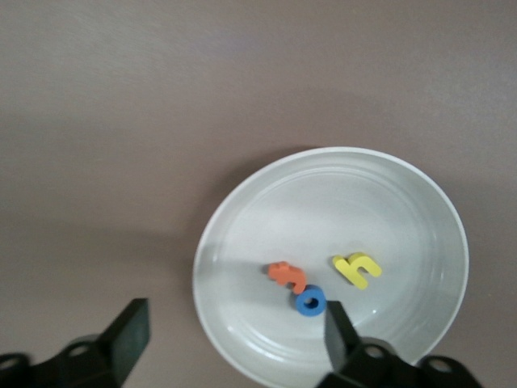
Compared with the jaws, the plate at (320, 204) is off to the right.
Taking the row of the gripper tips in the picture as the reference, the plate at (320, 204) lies above it.
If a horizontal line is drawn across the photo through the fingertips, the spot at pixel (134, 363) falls below it.
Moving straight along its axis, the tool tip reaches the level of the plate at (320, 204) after 3 in.
